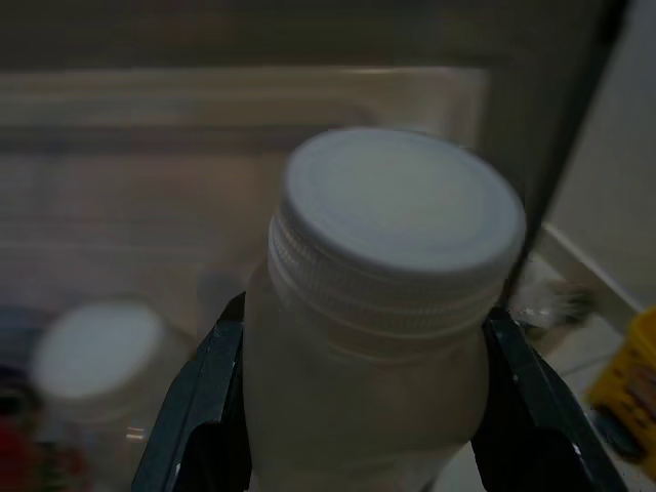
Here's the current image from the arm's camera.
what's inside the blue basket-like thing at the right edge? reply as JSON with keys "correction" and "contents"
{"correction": "the basket-like thing at the right edge is yellow, not blue", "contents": "can't be made out clearly"}
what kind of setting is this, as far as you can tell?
It's a dimly lit indoor spot, with what looks like a glassy or clear panel behind the gripper and a pale surface off to the right.
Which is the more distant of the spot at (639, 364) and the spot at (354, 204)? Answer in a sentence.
As for the spot at (639, 364) and the spot at (354, 204), the farther away is the spot at (639, 364).
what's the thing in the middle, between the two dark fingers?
It's a pale, translucent plastic bottle or jar with a ribbed lid.
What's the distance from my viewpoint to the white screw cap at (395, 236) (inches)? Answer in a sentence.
The camera is separated from the white screw cap at (395, 236) by 2.3 in.
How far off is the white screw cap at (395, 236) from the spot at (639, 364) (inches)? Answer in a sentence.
distance from the spot at (639, 364) to the white screw cap at (395, 236) is roughly 38.8 in
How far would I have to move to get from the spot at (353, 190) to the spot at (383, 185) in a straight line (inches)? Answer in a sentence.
The 3D distance between the spot at (353, 190) and the spot at (383, 185) comes to 0.2 in.
